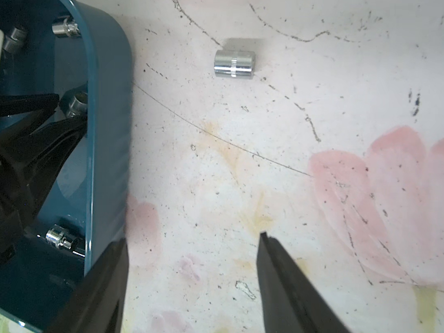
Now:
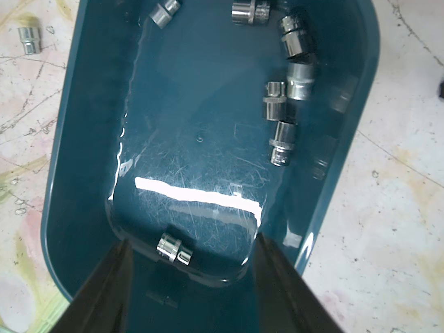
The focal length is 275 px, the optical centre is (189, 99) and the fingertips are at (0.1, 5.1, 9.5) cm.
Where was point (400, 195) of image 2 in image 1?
[214, 162]
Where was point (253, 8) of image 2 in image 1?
[65, 25]
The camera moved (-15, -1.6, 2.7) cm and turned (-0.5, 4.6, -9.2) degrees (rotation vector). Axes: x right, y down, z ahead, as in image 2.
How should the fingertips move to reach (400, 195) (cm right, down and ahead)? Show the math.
In image 1: (214, 162)
Lens distortion: small
With the camera's turn undone = (214, 162) rotated by (0.5, -4.6, 9.2) degrees = (182, 161)
Parallax in x = 182 - 400 = -218 px
Pixels from centre = 182 - 189 = -7 px
Depth = (focal length × move right - pixels from centre × move ahead) / parallax = (275 × (-15) - (-7) × 2.7) / (-218) = (-4125 - (-18.9)) / (-218) = -4106.1 / (-218) = 18.8 cm
Right of the camera ≈ 14.5 cm
Down from the camera ≈ 6.2 cm
From the fingertips = (right, down, depth) - fingertips = (14.5, 6.2, 18.8) - (0.1, 5.1, 9.5) = (14.4, 1.1, 9.3) cm
Between the fingers? no
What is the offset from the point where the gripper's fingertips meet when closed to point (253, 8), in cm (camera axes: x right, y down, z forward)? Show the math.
In image 1: (65, 25)
Lens distortion: small
With the camera's turn undone = (65, 25) rotated by (0.5, -4.6, 9.2) degrees = (52, -2)
Parallax in x = 52 - 253 = -201 px
Pixels from centre = 52 - 189 = -137 px
Depth = (focal length × move right - pixels from centre × move ahead) / parallax = (275 × (-15) - (-137) × 2.7) / (-201) = (-4125 - (-369.9)) / (-201) = -3755.1 / (-201) = 18.7 cm
Right of the camera ≈ 4.4 cm
Down from the camera ≈ -5.8 cm
From the fingertips = (right, down, depth) - fingertips = (4.4, -5.8, 18.7) - (0.1, 5.1, 9.5) = (4.3, -10.9, 9.2) cm
Between the fingers? no
